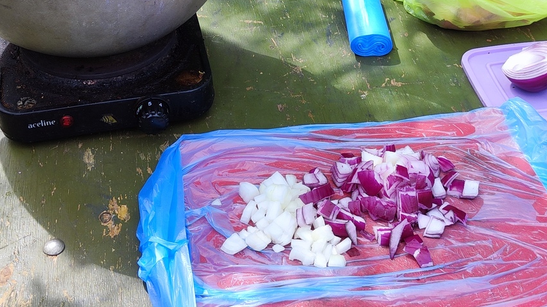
true length of the diced onion pile @ (352,208) (centimeters):
20.8
the diced onion pile @ (352,208) depth estimate (centimeters):
70.4
true distance the purple plastic lid @ (542,100) to the diced onion pile @ (352,208) (centimeters):
24.1
